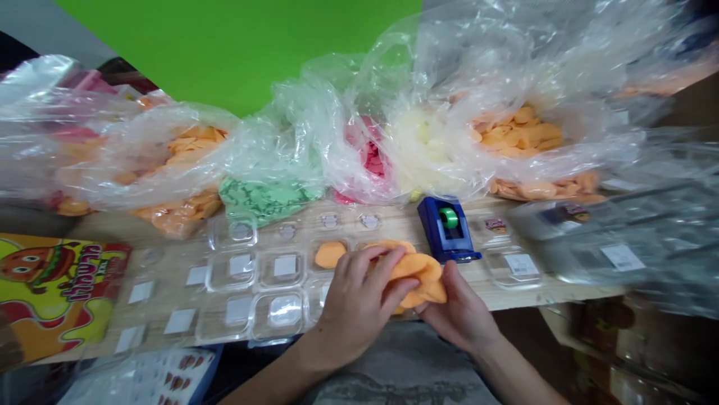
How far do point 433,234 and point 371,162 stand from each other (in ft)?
0.828

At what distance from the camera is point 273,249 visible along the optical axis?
1.100ft

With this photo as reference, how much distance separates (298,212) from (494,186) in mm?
421

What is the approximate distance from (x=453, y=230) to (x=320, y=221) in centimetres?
25.5

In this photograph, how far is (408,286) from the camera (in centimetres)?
18.1

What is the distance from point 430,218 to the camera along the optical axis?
0.318m

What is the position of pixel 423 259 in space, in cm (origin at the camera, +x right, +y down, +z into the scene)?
(6.3, 8.1, 18.4)

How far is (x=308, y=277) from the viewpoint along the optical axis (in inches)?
11.78

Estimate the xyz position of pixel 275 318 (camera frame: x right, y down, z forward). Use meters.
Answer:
(-0.148, 0.262, 0.296)

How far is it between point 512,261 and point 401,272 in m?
0.225

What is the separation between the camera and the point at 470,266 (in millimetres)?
316

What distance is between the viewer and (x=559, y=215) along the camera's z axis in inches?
11.15

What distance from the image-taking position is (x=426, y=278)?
0.181 meters

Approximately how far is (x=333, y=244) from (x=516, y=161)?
14.88 inches

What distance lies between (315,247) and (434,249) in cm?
22.5

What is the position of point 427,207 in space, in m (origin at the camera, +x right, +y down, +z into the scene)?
(0.116, 0.014, 0.320)

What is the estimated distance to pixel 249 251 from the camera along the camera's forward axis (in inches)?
13.07

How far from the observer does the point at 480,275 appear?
30.5 centimetres
